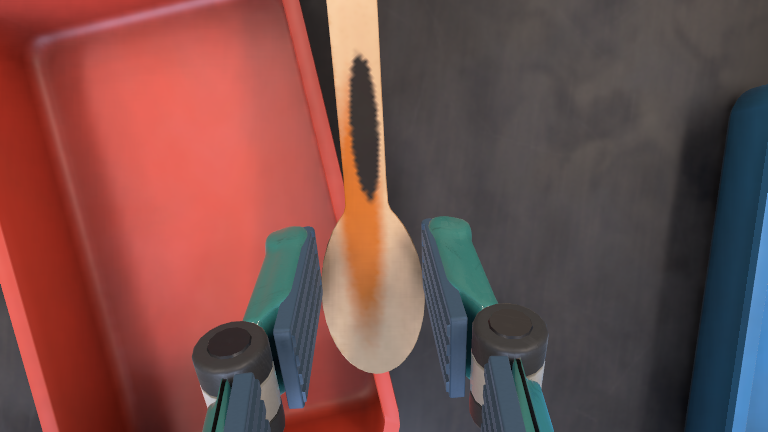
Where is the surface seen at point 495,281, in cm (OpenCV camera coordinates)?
(5.5, 3.2, 24.6)

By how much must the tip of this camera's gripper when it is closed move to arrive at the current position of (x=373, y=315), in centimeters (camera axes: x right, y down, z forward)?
(0.0, 1.1, 1.8)

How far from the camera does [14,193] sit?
0.203 metres

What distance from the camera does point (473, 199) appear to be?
244 mm

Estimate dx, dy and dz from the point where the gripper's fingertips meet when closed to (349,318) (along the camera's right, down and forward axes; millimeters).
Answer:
(-7, 12, 17)

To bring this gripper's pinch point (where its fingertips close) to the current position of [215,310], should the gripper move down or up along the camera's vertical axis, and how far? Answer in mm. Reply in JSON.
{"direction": "down", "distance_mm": 26}

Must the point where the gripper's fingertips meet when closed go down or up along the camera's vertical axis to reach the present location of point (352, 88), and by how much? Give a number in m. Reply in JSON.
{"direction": "up", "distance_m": 0.057}

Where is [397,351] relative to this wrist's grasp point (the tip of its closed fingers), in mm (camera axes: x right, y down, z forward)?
(7, 22, 18)

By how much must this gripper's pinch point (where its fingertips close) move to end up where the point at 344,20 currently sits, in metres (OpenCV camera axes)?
(-0.008, -0.077, 0.012)

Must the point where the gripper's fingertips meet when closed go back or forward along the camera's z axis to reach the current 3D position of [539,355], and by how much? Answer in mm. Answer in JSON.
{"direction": "back", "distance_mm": 39}

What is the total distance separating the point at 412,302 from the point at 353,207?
0.111 ft

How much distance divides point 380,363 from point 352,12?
0.346 feet

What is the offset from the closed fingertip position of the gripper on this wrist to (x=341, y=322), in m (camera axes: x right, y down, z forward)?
(-0.010, 0.013, 0.017)

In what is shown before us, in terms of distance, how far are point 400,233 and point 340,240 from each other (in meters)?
0.018

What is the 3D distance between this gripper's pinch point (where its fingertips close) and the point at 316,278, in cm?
1.7

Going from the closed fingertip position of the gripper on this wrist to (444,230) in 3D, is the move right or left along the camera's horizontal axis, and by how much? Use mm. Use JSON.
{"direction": "right", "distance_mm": 19}

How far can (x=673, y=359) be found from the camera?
250 mm

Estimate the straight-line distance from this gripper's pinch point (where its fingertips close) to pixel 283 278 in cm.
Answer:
2.7

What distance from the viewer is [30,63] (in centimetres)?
23.1

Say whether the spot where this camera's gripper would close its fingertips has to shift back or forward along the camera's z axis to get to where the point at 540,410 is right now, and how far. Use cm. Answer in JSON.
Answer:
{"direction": "back", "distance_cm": 4.4}
